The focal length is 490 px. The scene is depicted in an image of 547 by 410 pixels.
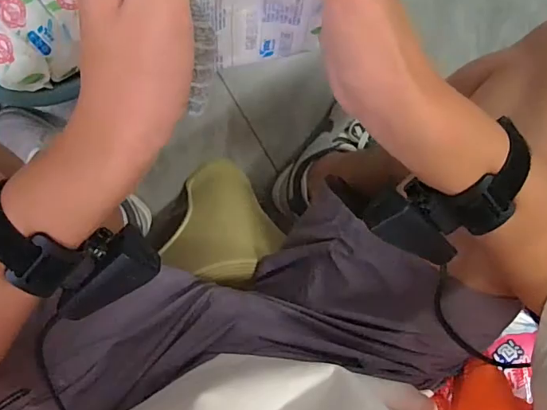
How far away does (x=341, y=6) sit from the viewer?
20.3 cm

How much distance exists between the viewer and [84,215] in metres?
0.23

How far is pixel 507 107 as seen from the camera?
345 millimetres

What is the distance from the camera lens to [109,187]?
0.736 feet

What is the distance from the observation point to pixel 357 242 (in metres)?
0.45

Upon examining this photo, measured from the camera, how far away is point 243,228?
2.037 ft

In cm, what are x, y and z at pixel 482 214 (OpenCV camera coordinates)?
(12.3, 0.9, 27.2)

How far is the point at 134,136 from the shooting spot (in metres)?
0.21

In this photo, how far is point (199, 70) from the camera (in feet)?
0.84

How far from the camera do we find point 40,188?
20.9 centimetres
